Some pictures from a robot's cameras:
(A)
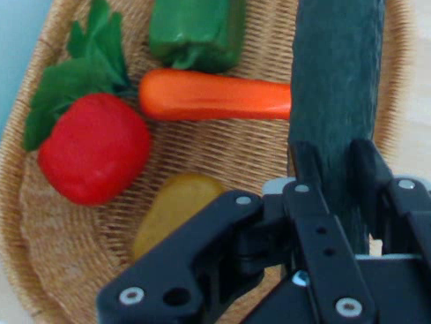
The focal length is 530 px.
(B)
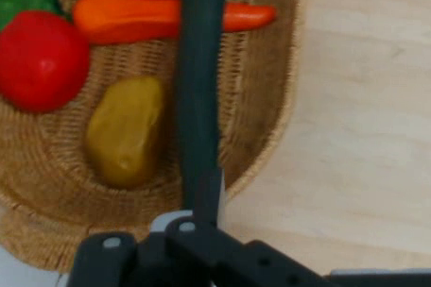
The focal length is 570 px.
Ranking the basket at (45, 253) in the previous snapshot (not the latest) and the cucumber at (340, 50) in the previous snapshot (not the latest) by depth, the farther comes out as the basket.
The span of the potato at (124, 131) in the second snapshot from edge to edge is 6 cm.
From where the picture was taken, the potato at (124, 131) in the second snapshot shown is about 43 cm away.
